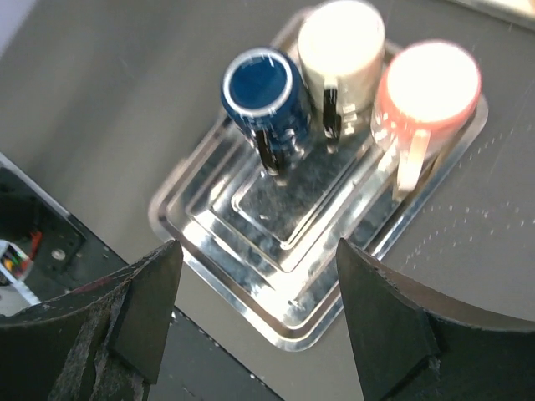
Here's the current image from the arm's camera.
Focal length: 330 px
Would a 2 in slot accommodate the blue mug widthwise? (yes/no)
No
Distance of the blue mug from the lens in inches? Roughly is fine. Digits only.
13
Figure out the length of the blue mug. In inches, please. Roughly is fine. Digits only.
5
